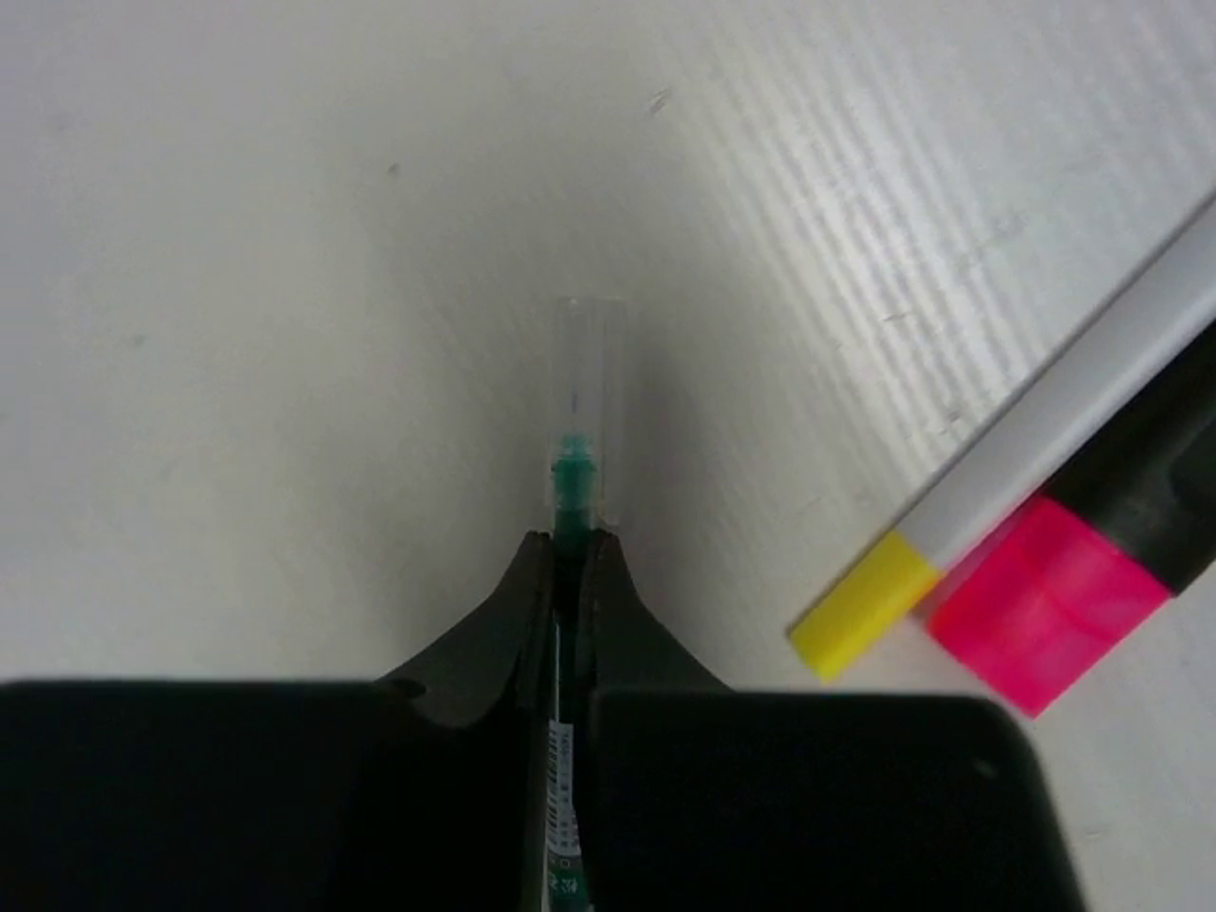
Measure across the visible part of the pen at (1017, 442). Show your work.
Actual size ≈ 1.3 cm
Edge pixels: (996, 421), (1050, 474)
Size in pixels = √((1050 - 996)² + (474 - 421)²) = 76 px
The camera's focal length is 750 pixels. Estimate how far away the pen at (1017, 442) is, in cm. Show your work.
Distance from the camera = focal length · actual size / size in pixels = 750 · 1.3 / 76 = 12.8 cm
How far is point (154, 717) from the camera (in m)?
0.033
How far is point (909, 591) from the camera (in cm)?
13.7
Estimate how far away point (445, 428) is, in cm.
15.6
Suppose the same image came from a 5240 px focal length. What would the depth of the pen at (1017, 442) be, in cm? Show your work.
Distance from the camera = focal length · actual size / size in pixels = 5240 · 1.3 / 76 = 89.6 cm
